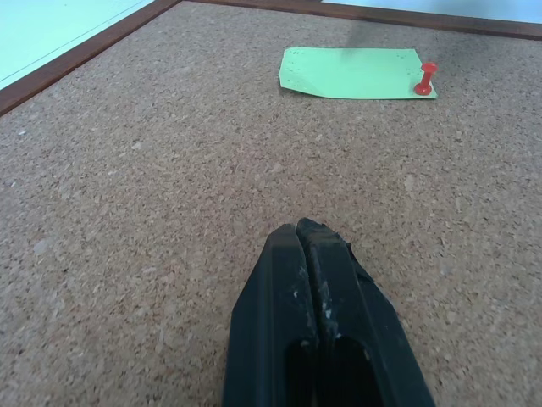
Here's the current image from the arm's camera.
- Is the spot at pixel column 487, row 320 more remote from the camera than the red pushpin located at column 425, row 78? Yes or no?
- no
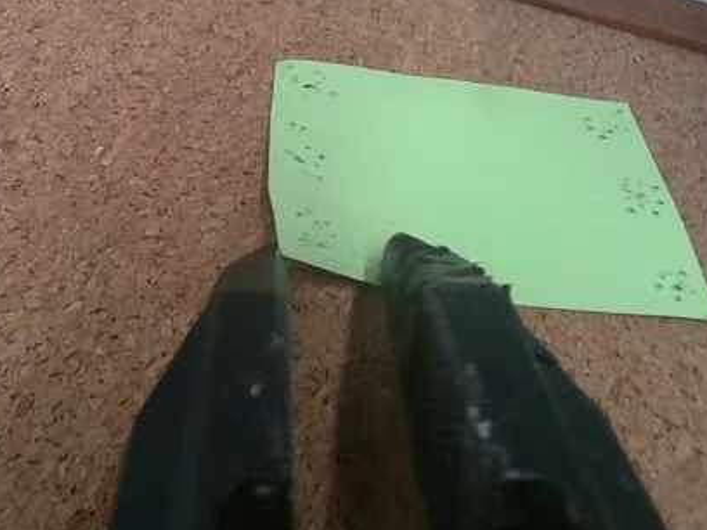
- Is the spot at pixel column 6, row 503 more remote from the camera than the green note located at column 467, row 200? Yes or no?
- no
